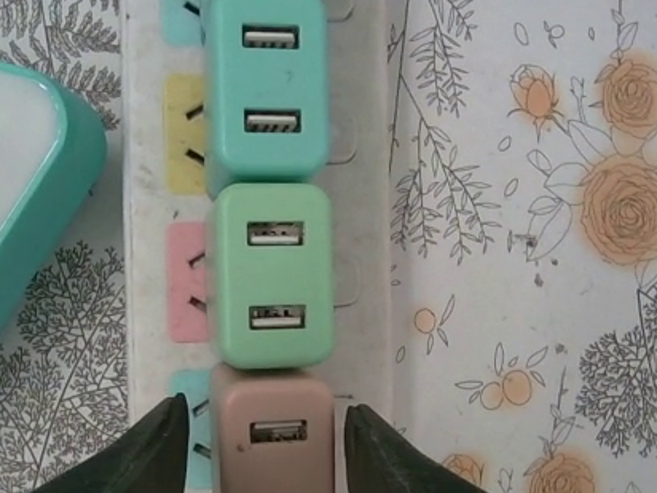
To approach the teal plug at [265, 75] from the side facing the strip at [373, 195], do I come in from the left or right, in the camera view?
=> right
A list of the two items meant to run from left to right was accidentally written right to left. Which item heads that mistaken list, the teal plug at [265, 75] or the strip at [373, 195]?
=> the strip
